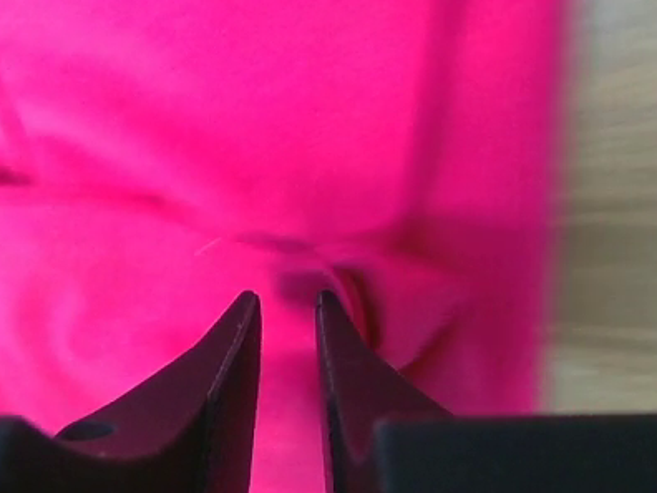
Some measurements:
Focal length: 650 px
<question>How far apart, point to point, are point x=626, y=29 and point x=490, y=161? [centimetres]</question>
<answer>About 3.5 centimetres</answer>
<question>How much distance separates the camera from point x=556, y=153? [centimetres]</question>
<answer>About 12.9 centimetres</answer>
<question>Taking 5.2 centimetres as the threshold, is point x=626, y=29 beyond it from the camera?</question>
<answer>Yep</answer>
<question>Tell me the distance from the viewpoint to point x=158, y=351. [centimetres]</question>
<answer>About 20.1 centimetres</answer>
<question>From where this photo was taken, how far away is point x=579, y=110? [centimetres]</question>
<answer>About 12.4 centimetres</answer>
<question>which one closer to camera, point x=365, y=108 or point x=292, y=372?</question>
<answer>Point x=365, y=108</answer>
